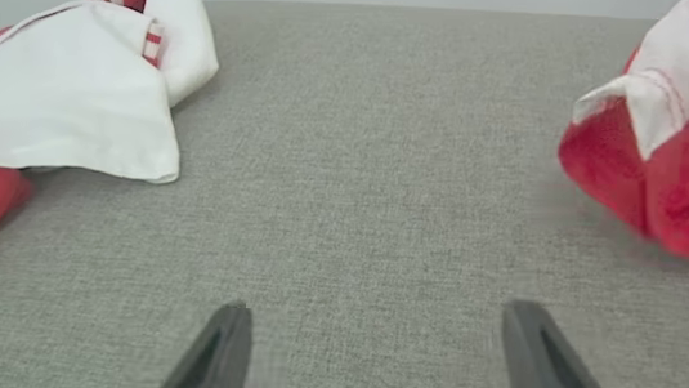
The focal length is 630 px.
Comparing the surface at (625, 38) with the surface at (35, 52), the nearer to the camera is the surface at (35, 52).
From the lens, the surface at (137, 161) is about 262 mm away.
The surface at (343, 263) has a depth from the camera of 216 mm.
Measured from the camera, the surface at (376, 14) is 405 mm away.
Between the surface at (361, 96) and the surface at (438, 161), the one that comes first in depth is the surface at (438, 161).
